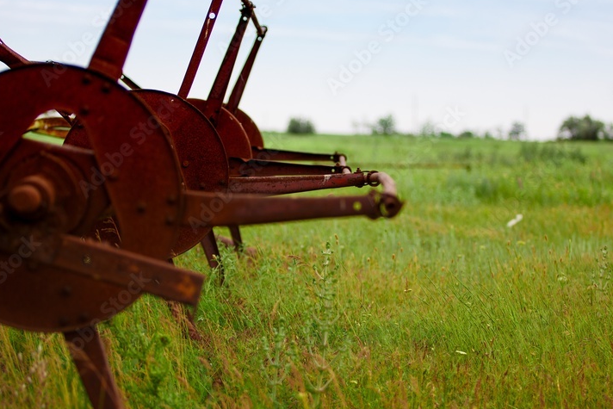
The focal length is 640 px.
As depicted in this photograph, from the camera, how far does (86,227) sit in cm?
272

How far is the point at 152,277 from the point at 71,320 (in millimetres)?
447

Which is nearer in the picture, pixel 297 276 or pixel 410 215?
pixel 297 276

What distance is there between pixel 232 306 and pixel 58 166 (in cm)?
262

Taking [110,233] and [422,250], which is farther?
[422,250]

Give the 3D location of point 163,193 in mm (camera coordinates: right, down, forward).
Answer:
(-584, -46, 2603)

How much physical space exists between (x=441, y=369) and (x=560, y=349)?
2.90ft

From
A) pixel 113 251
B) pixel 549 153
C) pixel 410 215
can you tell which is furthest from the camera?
pixel 549 153

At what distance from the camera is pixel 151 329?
4.47 metres

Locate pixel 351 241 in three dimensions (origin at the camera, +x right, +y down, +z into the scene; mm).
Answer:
(545, 444, 7661)

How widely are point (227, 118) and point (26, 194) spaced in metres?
2.84

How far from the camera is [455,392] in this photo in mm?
3821

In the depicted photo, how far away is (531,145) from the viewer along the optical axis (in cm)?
2427

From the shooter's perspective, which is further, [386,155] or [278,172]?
[386,155]

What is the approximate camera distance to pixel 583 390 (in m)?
3.73

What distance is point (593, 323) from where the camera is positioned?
458 centimetres

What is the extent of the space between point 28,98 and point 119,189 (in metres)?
0.53

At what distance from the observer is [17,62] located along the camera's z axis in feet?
13.1

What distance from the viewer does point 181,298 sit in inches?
97.4

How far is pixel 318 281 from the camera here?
5174mm

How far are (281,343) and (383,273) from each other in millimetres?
2264

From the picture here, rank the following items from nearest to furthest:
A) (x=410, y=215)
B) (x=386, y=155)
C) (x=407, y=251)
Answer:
1. (x=407, y=251)
2. (x=410, y=215)
3. (x=386, y=155)

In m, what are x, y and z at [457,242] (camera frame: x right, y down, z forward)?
(1.90, 0.47, 7.97)
